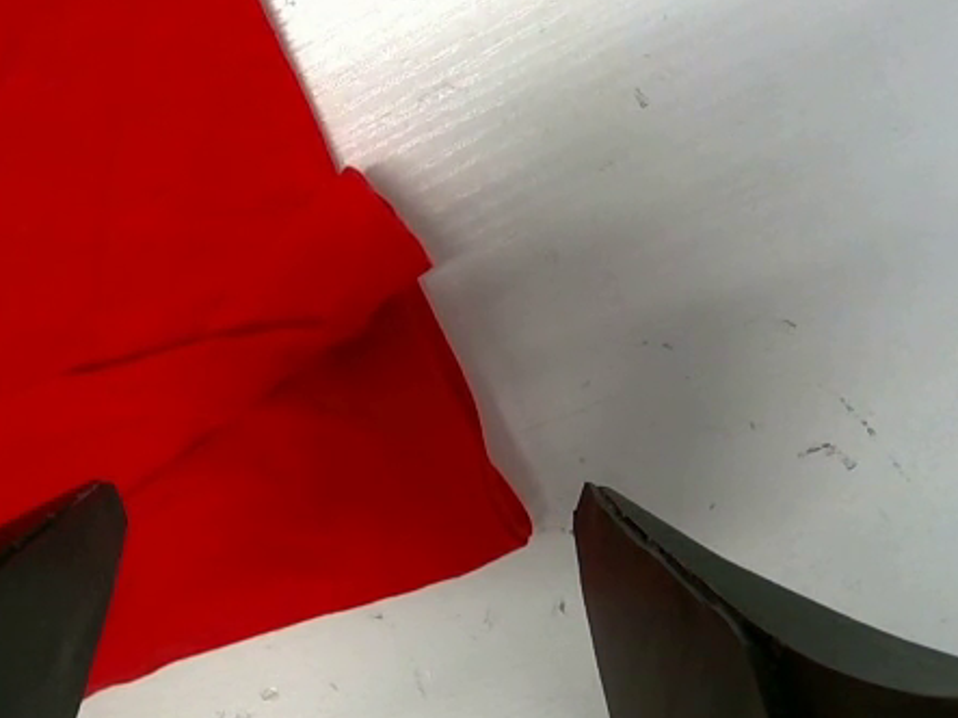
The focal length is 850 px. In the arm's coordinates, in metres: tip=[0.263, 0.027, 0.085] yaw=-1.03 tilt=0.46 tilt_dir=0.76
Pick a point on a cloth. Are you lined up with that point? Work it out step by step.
Cloth: pixel (33, 236)
Spot straight below the gripper: (390, 354)
Gap right in the image ≈ -0.090 m
Gap up in the image ≈ 0.027 m
Image right, in the arm's axes = (cos(yaw), sin(yaw)) = (cos(-1.03), sin(-1.03)) = (0.515, -0.857)
Image up, in the arm's axes = (-sin(yaw), cos(yaw)) = (0.857, 0.515)
Move = gap right × image right + gap up × image up = -0.090 × (0.515, -0.857) + 0.027 × (0.857, 0.515) = (-0.023, 0.091) m
New position = tip + move = (0.263, 0.027) + (-0.023, 0.091) = (0.240, 0.118) m
Distance to move = √((-0.023)² + 0.091²) = 0.094 m
Lined up (within 0.02 m)? 0.094 ≥ 0.02, so no
